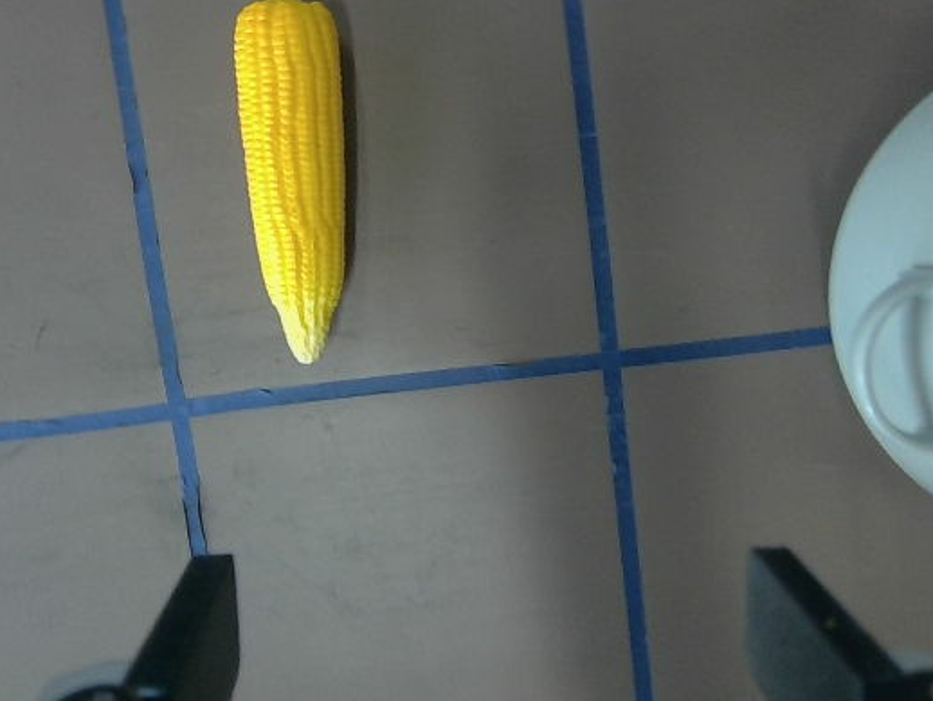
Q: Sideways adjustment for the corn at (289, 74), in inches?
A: From here, 2.9 in left.
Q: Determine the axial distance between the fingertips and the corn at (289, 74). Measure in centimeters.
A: It's 25.1 cm.
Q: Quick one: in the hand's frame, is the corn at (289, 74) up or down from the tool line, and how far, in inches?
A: Shift 4.9 in up.
